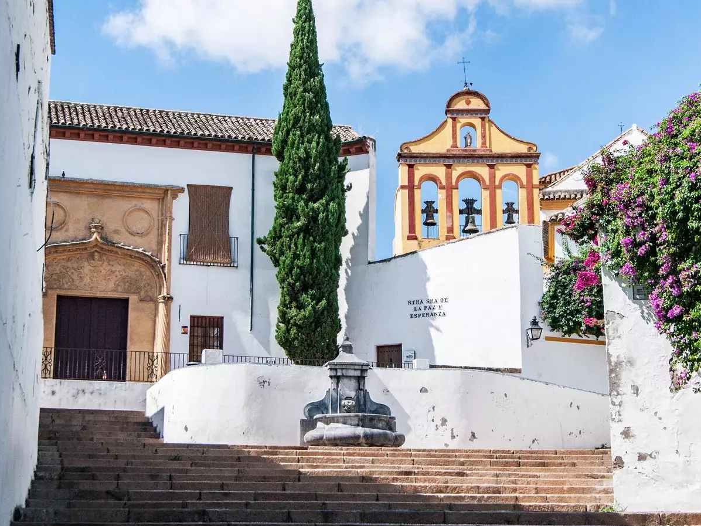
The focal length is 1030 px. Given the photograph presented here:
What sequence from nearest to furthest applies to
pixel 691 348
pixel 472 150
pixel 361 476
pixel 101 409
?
pixel 691 348 → pixel 361 476 → pixel 101 409 → pixel 472 150

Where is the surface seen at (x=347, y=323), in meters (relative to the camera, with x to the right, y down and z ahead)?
(-0.06, 1.48, 24.95)

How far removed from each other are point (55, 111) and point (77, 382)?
7.90 m

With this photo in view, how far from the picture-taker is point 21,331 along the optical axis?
7.35m

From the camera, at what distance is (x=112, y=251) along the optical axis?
24438mm

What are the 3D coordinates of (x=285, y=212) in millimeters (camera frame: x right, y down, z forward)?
(-1503, -1161, 23650)

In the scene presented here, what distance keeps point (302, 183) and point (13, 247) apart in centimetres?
1772

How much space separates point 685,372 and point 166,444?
7.65 metres

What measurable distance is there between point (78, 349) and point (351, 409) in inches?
401

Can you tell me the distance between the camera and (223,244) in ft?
82.0

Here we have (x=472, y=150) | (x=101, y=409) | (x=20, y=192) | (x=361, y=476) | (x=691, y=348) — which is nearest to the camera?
(x=20, y=192)

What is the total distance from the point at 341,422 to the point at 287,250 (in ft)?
27.6

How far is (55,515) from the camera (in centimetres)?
771

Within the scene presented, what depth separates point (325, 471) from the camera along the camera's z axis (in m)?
12.0

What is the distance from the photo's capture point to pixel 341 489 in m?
10.2

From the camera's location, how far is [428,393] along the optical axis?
1804 cm

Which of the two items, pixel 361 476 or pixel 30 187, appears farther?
pixel 361 476

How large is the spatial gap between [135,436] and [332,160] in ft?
30.5

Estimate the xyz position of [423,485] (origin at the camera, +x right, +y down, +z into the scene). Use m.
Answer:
(0.74, 2.24, 10.35)

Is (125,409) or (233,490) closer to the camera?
(233,490)

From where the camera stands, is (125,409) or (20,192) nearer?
(20,192)

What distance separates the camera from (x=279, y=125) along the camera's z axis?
2441cm

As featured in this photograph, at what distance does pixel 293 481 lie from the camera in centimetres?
1078
